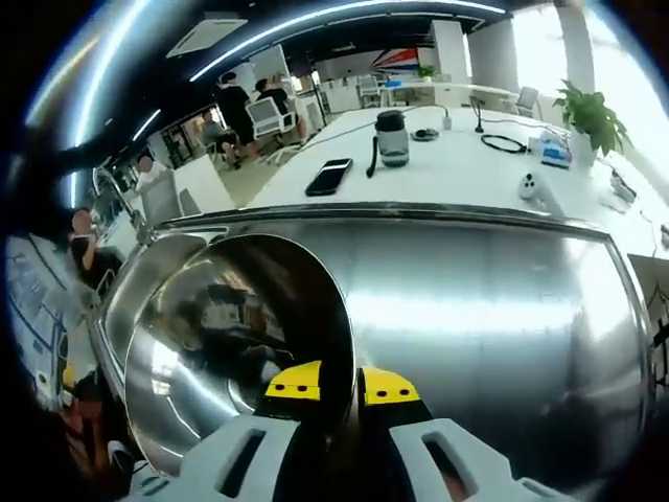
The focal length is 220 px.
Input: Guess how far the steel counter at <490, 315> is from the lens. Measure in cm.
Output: 16.9
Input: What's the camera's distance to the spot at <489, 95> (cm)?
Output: 233.7
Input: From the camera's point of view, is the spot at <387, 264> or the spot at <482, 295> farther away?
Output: spot at <387, 264>
